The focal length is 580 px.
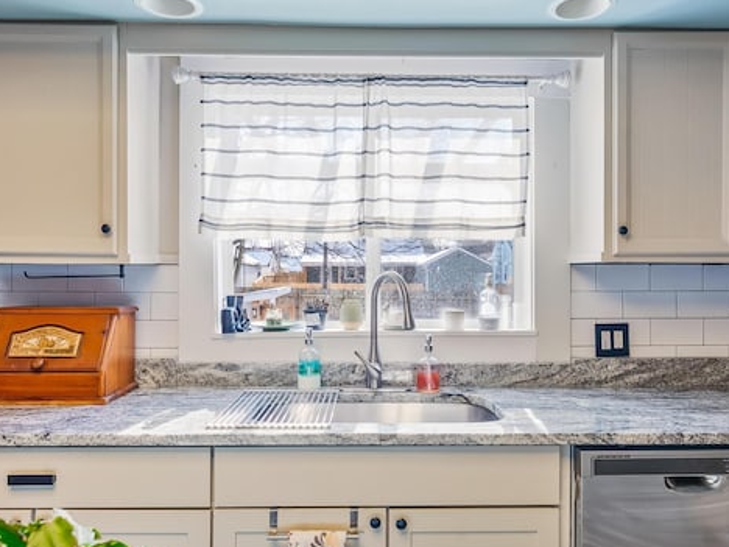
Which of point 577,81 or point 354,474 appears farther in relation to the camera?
point 577,81

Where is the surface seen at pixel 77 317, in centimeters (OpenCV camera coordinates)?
(-94, 14, 189)

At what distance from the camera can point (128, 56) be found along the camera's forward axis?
1.88 meters

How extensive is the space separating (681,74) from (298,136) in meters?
1.33

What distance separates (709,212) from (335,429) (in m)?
1.39

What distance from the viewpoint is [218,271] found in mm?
2225

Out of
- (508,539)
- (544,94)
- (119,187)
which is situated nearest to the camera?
(508,539)

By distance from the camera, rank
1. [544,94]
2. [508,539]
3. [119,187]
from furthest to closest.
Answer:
[544,94] > [119,187] > [508,539]

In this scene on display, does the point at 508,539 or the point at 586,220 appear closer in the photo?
the point at 508,539

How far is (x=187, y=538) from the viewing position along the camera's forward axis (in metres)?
1.51

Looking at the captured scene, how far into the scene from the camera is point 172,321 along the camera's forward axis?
2156 mm

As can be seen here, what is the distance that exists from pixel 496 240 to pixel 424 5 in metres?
0.94

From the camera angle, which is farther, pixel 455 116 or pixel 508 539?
pixel 455 116

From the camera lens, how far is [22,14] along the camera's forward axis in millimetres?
1822

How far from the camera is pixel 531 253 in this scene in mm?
2220

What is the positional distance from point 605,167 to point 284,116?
1.16m

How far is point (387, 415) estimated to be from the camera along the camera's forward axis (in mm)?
2047

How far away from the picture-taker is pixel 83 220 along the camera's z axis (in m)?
1.84

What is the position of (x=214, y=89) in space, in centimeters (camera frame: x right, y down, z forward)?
(-57, -69, 219)

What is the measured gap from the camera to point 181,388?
2.11 metres

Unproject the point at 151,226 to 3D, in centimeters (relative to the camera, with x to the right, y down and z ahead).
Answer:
(-76, -17, 208)

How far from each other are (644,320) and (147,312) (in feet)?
6.12

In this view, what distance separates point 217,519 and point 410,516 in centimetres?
51
